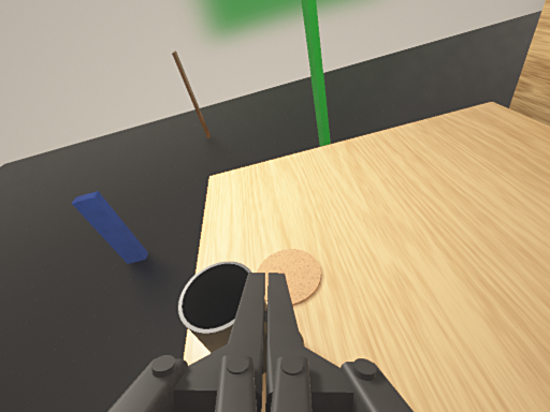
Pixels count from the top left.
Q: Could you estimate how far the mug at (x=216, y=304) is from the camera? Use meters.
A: approximately 0.28 m
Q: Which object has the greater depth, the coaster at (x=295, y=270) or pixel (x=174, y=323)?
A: pixel (x=174, y=323)
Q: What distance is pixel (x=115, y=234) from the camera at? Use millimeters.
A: approximately 1697 mm
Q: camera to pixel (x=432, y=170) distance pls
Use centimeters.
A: approximately 46 cm
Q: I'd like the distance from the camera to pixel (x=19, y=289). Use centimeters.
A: approximately 193 cm
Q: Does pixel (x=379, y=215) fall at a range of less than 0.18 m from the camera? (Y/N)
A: N
